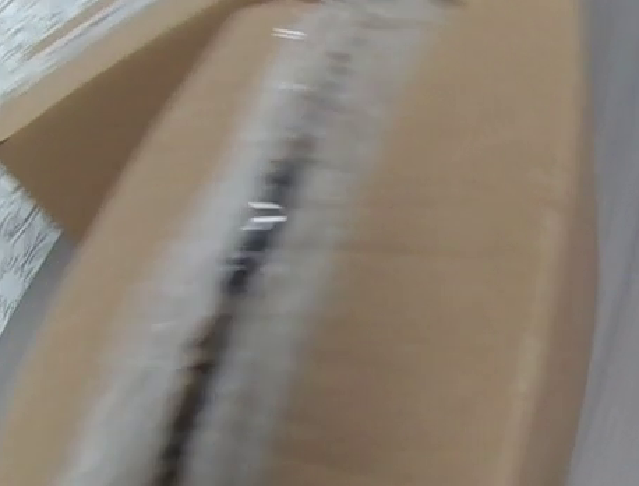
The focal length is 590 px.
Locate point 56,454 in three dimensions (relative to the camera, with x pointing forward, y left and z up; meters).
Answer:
(0.127, 0.066, -0.050)

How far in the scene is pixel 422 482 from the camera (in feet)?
0.308

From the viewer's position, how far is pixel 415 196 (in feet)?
0.433

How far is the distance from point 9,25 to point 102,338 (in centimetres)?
44.7

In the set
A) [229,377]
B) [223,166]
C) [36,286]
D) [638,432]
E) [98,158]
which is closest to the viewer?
[229,377]

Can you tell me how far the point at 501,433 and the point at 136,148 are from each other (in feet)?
0.845

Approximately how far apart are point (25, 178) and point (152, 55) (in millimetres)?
103

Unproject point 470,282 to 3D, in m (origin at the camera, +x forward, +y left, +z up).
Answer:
(0.114, -0.030, -0.008)

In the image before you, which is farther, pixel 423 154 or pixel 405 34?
pixel 405 34

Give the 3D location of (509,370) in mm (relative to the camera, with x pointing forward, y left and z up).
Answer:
(100, -34, -23)

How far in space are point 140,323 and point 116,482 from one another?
41mm

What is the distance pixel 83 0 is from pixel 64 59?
26.4 centimetres

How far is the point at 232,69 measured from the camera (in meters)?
0.200

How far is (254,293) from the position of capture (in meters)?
0.132

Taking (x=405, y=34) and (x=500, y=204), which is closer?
(x=500, y=204)

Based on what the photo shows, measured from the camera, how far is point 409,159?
13.9 centimetres

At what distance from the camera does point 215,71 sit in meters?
0.204

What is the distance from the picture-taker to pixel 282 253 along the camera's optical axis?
13.6 centimetres

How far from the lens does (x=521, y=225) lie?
117mm

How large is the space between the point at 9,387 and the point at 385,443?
42.0 cm

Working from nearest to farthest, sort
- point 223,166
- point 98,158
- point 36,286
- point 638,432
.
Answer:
point 223,166
point 638,432
point 98,158
point 36,286

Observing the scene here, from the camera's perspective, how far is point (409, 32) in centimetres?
17.2

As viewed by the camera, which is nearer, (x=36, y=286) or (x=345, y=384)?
(x=345, y=384)
